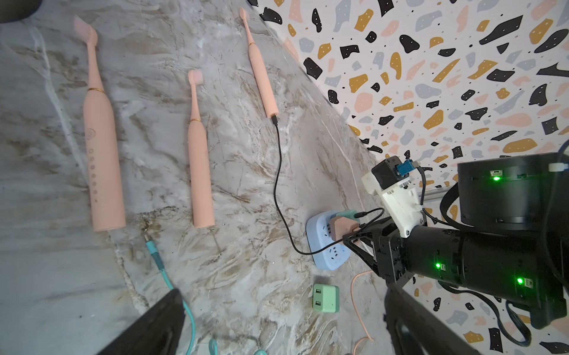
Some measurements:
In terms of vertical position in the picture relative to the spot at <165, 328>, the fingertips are further up.
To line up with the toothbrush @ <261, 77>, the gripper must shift left.
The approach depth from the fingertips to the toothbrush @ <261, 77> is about 14.1 inches.
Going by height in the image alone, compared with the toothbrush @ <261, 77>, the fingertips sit lower.
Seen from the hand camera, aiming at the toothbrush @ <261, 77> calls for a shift up.
